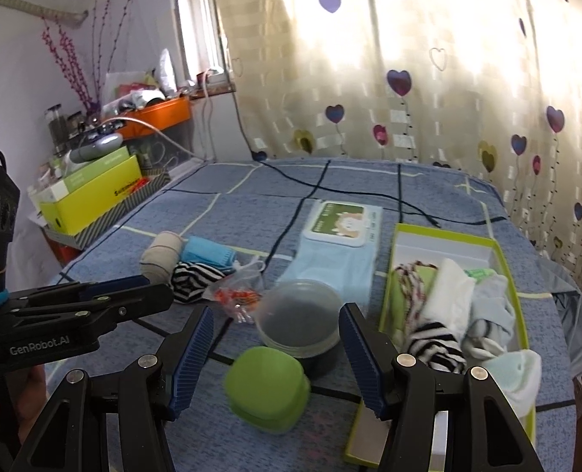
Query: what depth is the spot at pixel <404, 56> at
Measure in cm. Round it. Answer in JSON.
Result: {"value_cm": 44}
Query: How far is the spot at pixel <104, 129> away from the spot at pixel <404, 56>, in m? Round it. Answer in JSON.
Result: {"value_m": 0.72}
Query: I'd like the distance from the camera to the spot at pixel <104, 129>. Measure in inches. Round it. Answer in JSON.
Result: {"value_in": 19}
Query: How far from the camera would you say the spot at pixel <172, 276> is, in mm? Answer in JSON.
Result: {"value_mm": 282}
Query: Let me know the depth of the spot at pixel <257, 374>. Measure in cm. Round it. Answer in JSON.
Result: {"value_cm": 15}
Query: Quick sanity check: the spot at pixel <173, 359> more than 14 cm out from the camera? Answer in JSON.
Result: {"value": false}
